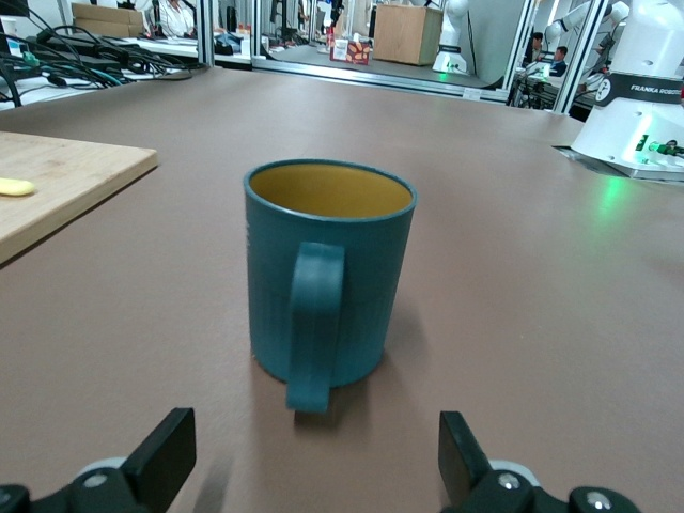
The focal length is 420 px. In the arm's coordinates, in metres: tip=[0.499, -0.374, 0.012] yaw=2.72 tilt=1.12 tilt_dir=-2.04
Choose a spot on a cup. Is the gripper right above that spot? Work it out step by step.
Cup: at (328, 284)
Spot straight below the gripper: (316, 455)
Error right in the image ≈ 0.000 m
Error up in the image ≈ 0.017 m
Image right, in the arm's axes = (cos(yaw), sin(yaw)) = (cos(2.72), sin(2.72)) = (-0.912, 0.409)
Image up, in the arm's axes = (-sin(yaw), cos(yaw)) = (-0.409, -0.912)
Move = error right × image right + error up × image up = 0.000 × (-0.912, 0.409) + 0.017 × (-0.409, -0.912) = (-0.007, -0.016) m
New position = tip + move = (0.499, -0.374) + (-0.007, -0.016) = (0.492, -0.390) m
Length of the move = √((-0.007)² + (-0.016)²) = 0.017 m
Lined up (within 0.02 m)? 0.017 < 0.02, so yes
